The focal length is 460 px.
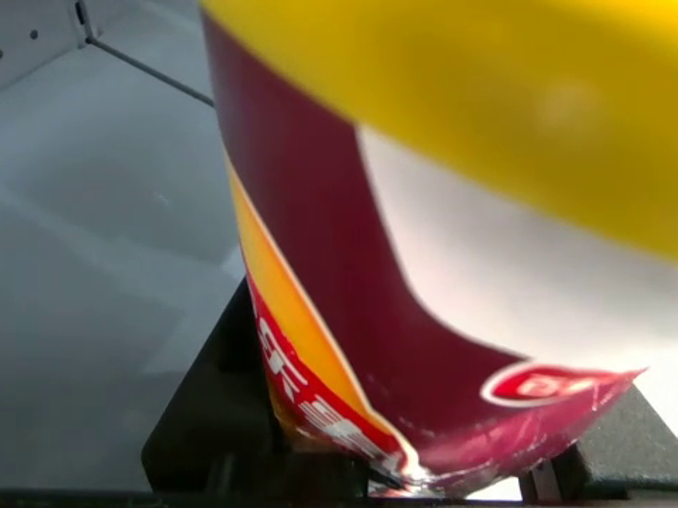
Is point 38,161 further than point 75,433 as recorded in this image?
Yes

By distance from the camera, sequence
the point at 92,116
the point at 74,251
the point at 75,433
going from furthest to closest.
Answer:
the point at 92,116
the point at 74,251
the point at 75,433

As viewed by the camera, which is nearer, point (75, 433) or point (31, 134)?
point (75, 433)

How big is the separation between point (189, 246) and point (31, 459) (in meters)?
0.100

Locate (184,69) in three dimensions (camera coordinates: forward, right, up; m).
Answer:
(0.280, -0.092, 0.109)

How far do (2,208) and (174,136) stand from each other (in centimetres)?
8.5

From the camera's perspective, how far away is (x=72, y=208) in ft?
0.704

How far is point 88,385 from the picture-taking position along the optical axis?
175 mm

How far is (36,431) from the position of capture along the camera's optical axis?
0.164 m

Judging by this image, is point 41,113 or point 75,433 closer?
point 75,433

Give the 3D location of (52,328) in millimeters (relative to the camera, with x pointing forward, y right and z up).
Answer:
(184, -111, -29)

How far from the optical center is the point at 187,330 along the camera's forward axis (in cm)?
19.5

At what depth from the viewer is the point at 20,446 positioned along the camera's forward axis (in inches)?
6.30

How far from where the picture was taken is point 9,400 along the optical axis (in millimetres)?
167

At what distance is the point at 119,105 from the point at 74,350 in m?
0.138

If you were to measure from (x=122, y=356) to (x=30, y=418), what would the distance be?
35 millimetres

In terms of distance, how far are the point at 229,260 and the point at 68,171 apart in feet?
0.288

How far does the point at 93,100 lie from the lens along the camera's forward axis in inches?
9.87

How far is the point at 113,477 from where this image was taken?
161 mm

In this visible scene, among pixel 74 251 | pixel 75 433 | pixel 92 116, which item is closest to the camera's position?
pixel 75 433

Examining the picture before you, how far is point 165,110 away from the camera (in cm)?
25.9

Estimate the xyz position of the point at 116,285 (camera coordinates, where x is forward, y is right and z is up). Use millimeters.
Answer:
(200, -94, -14)

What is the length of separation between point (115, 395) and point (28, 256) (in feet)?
0.238
